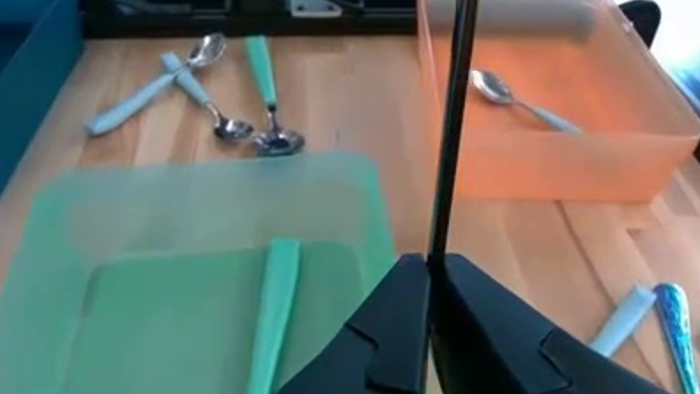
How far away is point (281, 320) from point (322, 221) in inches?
2.97

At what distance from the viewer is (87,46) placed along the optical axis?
561mm

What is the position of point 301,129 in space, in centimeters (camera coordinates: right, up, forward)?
(-3.9, 5.5, 47.4)

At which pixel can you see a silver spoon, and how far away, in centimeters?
(508, 92), 50.9 centimeters

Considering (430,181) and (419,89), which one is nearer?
(430,181)

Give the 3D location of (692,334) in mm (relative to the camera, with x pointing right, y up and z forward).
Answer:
(205, -83, 331)

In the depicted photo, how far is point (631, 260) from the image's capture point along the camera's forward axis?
1.229ft

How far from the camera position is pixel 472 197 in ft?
1.361

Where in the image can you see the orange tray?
[623,138]

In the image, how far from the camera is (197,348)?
32.4 centimetres

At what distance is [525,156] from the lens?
383mm

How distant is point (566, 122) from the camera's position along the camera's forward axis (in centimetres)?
46.9

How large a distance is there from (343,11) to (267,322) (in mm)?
370

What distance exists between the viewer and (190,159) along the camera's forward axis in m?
0.444

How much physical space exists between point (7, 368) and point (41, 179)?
0.187 metres

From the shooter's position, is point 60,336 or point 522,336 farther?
point 60,336

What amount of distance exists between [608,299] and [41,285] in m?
0.326

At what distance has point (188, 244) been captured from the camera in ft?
1.236

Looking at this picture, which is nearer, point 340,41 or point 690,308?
point 690,308
